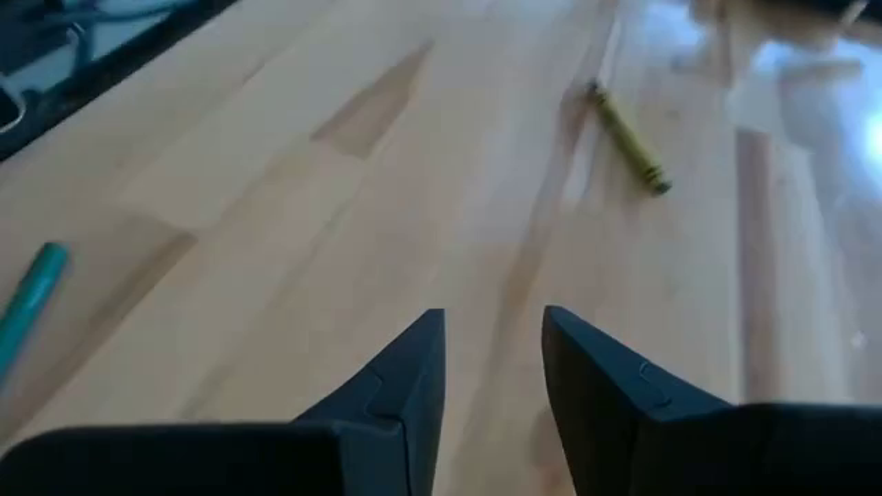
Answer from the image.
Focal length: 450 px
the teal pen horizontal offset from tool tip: 15.2 cm to the left
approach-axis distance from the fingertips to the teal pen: 4.2 cm
